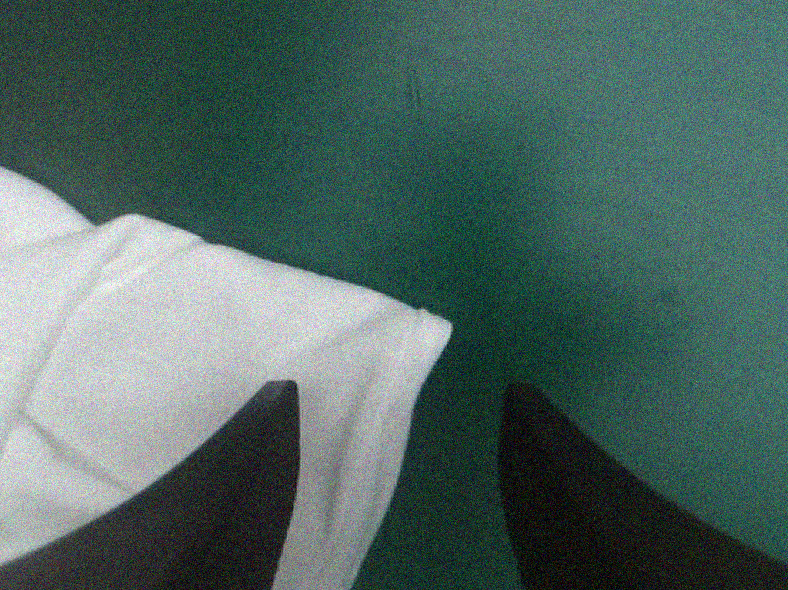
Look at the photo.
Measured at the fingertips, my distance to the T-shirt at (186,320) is 59 millimeters.
